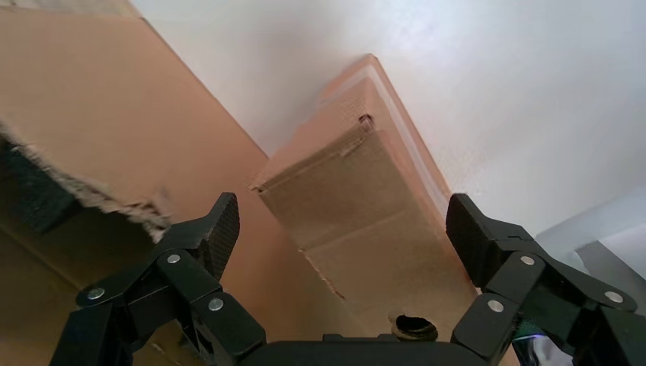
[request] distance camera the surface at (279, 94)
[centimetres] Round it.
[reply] ~32 centimetres
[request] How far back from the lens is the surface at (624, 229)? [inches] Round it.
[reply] ~16 inches
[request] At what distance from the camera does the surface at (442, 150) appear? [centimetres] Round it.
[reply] ~34 centimetres
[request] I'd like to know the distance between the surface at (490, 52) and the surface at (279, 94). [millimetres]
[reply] ~195 millimetres
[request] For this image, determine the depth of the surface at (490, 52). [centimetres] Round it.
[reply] ~29 centimetres
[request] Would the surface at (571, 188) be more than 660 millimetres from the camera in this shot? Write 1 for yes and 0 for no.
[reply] 0
